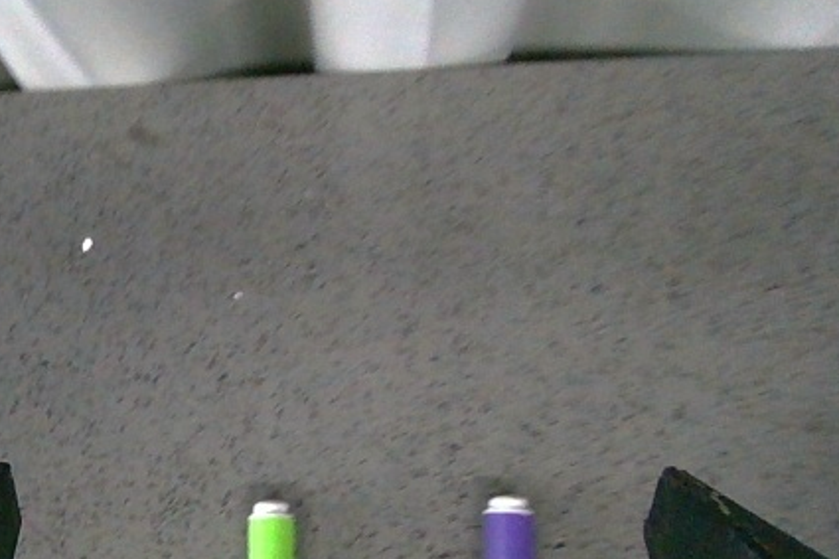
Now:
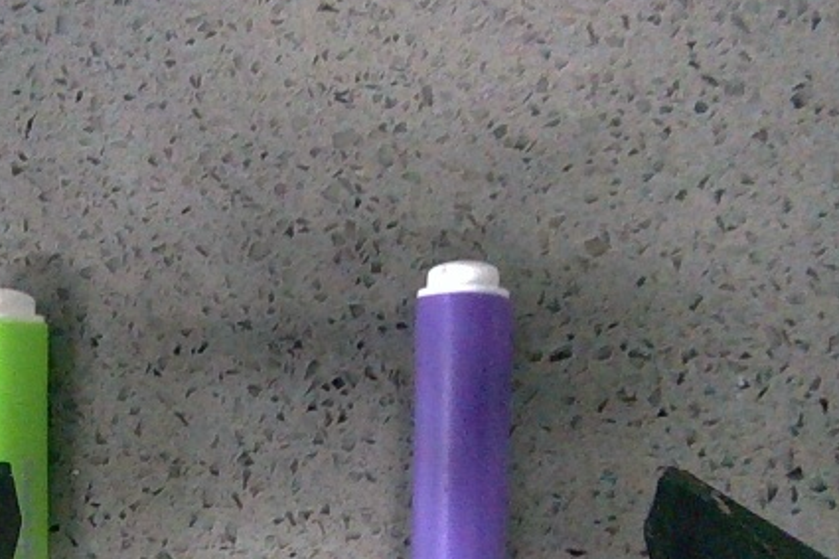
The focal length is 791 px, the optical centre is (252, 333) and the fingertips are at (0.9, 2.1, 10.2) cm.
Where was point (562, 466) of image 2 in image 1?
out of view
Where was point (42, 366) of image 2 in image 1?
[292, 542]
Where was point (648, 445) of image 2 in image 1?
out of view
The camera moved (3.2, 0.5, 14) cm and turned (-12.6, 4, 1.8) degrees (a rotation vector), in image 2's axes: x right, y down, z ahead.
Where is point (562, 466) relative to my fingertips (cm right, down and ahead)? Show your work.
In image 1: out of view, so can't triangulate
Estimated depth ~ 13.2 cm
Right of the camera = (x - centre x) * depth / focal length = (562 - 252) * 13.2 / 791 = 5.2 cm
Down from the camera = (y - centre y) * depth / focal length = (466 - 333) * 13.2 / 791 = 2.2 cm
From the fingertips = (right, down, depth) - fingertips = (5.2, 2.2, 13.2) - (0.9, 2.1, 10.2) = (4.3, 0.1, 3.0) cm
Between the fingers? no
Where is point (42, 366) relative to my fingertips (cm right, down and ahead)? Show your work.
In image 1: (292, 542)
Lens distortion: small
Corrected for the turn = (292, 542) rotated by (12.6, -4, -1.8) degrees = (240, 363)
Disparity in x = 240 - 42 = 198 px
Pixels from centre = 240 - 252 = -12 px
Depth = (focal length * move right - pixels from centre * move ahead) / disparity = (791 * 3.2 - (-12) * 14) / 198 = (2531.2 - (-168)) / 198 = 2699.2 / 198 = 13.6 cm
Right of the camera = (x - centre x) * depth / focal length = (42 - 252) * 13.6 / 791 = -3.6 cm
Down from the camera = (y - centre y) * depth / focal length = (366 - 333) * 13.6 / 791 = 0.6 cm
From the fingertips = (right, down, depth) - fingertips = (-3.6, 0.6, 13.6) - (0.9, 2.1, 10.2) = (-4.5, -1.5, 3.4) cm
Between the fingers? no
